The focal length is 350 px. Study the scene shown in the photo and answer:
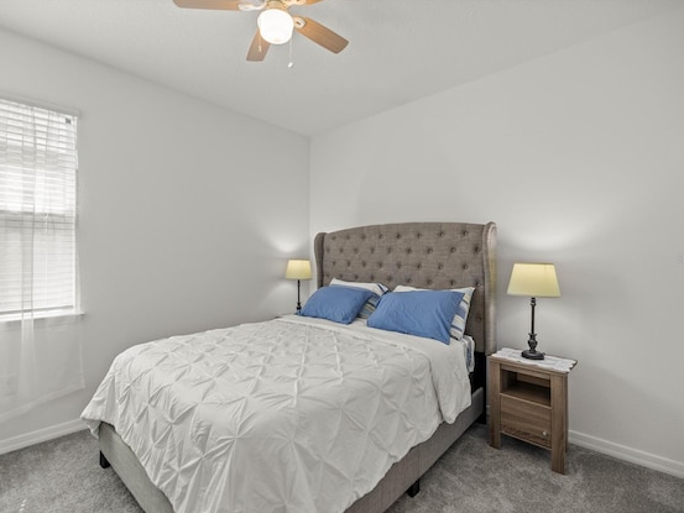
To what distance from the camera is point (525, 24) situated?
2243 millimetres

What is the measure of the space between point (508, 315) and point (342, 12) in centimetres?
239

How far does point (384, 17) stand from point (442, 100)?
1141mm

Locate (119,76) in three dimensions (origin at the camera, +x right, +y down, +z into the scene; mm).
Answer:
(-1757, -1422, 2680)

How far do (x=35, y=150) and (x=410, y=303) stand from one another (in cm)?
278

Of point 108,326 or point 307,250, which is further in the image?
point 307,250

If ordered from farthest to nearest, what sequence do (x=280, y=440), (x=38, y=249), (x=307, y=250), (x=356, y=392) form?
(x=307, y=250) > (x=38, y=249) > (x=356, y=392) > (x=280, y=440)

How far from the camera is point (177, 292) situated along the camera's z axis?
3.04 meters

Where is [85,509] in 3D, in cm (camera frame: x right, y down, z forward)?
(-127, 125, 166)

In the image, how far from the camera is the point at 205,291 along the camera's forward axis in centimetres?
325

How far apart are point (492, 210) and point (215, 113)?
2.66 meters

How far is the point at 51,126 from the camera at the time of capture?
2.34 meters

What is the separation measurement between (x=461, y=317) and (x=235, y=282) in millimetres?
2170

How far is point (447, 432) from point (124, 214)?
9.19ft

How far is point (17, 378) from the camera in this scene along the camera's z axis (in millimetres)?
2175

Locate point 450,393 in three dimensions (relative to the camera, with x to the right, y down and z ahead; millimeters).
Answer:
(638, 811, 2096)

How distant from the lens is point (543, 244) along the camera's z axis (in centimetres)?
260

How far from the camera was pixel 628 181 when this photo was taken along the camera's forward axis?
2.30 meters

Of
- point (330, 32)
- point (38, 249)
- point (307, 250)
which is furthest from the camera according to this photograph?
point (307, 250)

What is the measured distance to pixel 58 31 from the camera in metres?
2.20

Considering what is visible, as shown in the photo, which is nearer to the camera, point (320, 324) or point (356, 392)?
point (356, 392)

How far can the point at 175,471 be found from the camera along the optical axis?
4.22 feet

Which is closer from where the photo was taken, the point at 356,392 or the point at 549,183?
the point at 356,392
